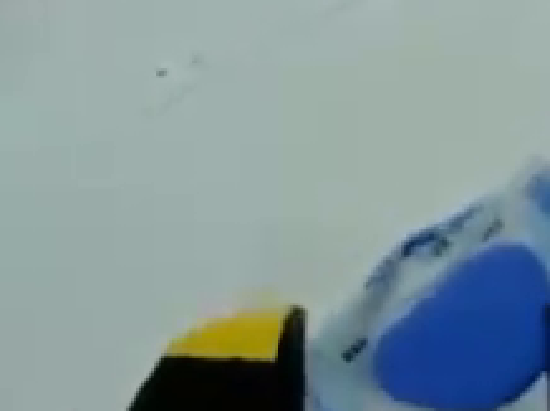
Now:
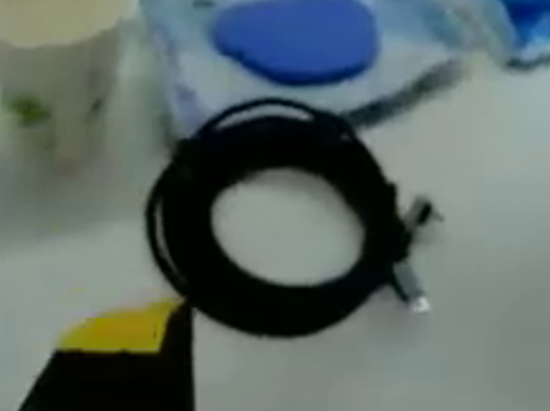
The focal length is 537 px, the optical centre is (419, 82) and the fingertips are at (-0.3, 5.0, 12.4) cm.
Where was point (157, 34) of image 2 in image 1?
out of view
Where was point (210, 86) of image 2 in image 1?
out of view
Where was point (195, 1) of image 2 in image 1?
[345, 352]
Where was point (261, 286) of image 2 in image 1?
out of view
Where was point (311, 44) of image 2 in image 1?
[489, 345]
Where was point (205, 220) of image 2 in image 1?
out of view
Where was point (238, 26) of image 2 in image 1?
[404, 363]
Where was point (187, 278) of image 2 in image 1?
out of view
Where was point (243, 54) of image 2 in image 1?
[421, 396]
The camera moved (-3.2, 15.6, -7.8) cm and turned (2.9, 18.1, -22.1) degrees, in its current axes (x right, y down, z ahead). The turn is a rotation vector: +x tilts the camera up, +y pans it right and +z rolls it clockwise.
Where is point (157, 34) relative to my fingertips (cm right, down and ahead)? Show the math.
Match in image 1: out of view, so can't triangulate
Estimated depth ≈ 24.1 cm
Right of the camera ≈ -12.8 cm
Down from the camera ≈ -2.4 cm
From the fingertips = (right, down, depth) - fingertips = (-12.8, -2.4, 24.1) - (-0.3, 5.0, 12.4) = (-12.5, -7.4, 11.7) cm
If I closed now, would that point be between the fingertips? no
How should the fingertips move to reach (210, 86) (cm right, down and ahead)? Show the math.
Match in image 1: out of view, so can't triangulate
Estimated depth ≈ 25.3 cm
Right of the camera ≈ -10.4 cm
Down from the camera ≈ 0.2 cm
From the fingertips = (right, down, depth) - fingertips = (-10.4, 0.2, 25.3) - (-0.3, 5.0, 12.4) = (-10.1, -4.8, 12.9) cm
If I closed now, would that point be between the fingertips? no
